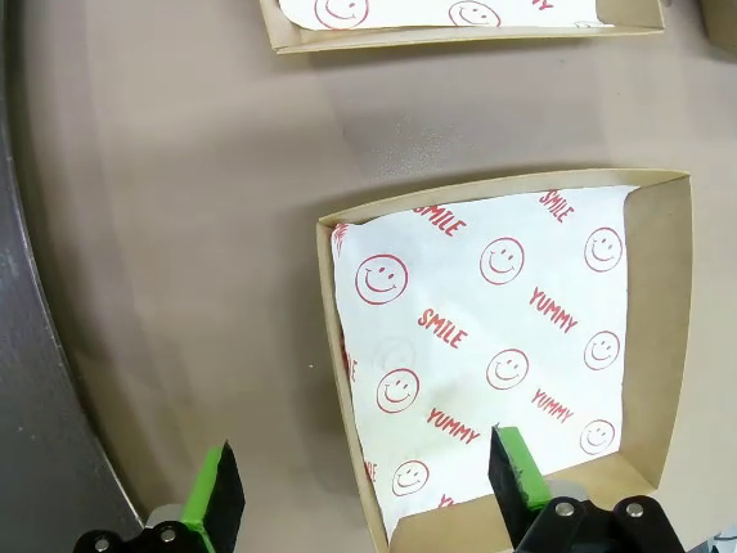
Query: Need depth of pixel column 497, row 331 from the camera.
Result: It's about 6.9 in away.
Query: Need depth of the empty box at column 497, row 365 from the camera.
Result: It's about 7.0 in away.
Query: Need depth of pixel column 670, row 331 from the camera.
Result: It's about 6.3 in away.
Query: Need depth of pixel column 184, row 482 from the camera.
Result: It's about 6.8 in away.
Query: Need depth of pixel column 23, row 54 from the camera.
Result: It's about 5.0 in away.
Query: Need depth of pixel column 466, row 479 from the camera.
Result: It's about 7.5 in away.
